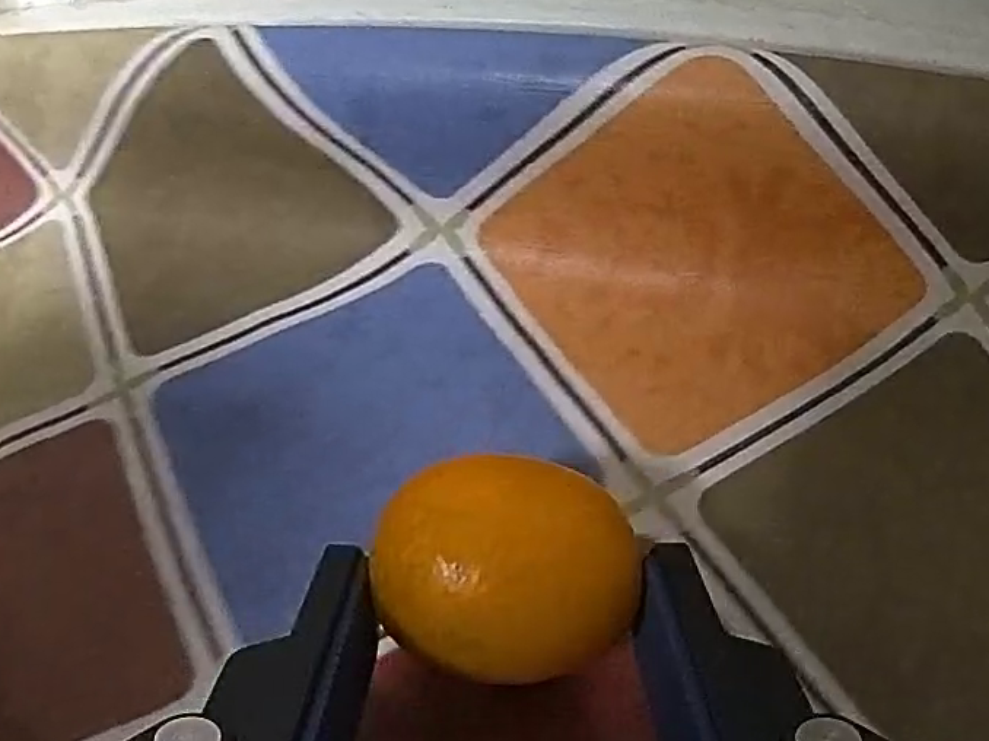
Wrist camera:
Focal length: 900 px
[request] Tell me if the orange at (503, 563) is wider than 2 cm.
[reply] Yes
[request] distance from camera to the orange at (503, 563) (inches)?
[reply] 4.2
